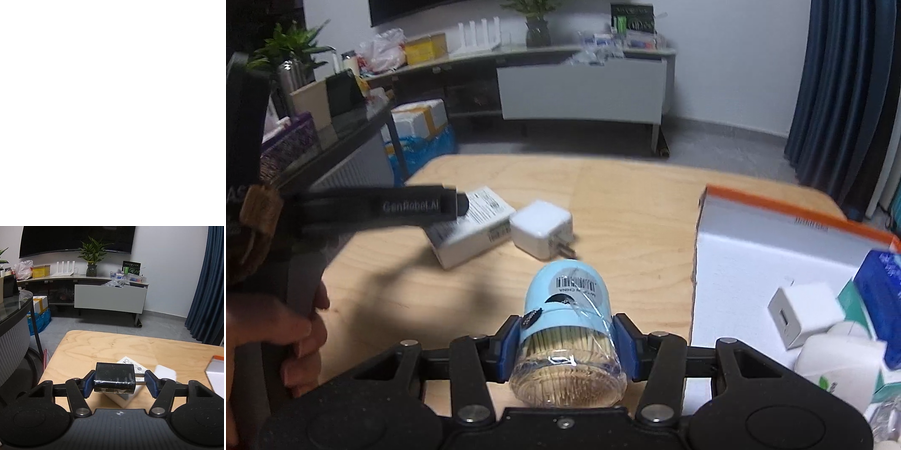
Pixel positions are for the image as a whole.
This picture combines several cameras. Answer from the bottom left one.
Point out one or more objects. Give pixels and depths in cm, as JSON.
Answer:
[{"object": "black charger", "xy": [114, 378], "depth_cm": 13.3}, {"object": "white packet", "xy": [165, 372], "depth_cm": 19.6}]

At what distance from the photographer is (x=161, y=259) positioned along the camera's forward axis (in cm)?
114.5

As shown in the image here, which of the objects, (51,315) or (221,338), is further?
(51,315)

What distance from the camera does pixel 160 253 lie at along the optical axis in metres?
1.103

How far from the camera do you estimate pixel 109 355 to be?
0.266 meters

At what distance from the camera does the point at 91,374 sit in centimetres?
13.6

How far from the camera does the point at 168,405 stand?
0.060 metres

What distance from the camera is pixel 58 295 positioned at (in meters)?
1.113

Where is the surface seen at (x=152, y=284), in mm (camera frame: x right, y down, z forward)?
(452, -614, 1322)

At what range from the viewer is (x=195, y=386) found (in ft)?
0.252

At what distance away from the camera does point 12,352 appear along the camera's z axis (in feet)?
1.096

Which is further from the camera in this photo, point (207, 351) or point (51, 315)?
point (51, 315)

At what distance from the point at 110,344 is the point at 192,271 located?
4.921 feet

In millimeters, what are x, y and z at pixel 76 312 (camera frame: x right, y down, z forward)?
(-392, -274, 1348)

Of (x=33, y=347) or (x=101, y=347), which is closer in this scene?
(x=101, y=347)

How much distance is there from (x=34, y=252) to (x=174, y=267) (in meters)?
1.581

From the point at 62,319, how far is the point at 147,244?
1.176 meters

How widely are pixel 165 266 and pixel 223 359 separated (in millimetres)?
1329
